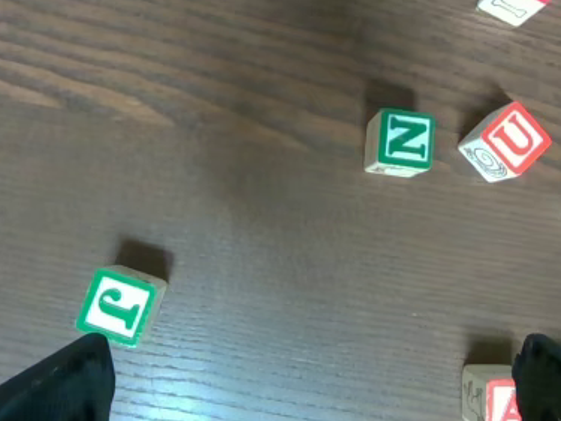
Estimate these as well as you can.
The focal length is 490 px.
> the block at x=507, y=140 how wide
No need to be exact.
4 cm
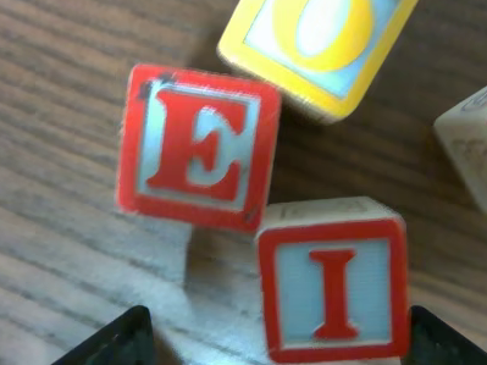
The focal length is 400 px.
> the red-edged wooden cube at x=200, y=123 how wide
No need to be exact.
3 cm
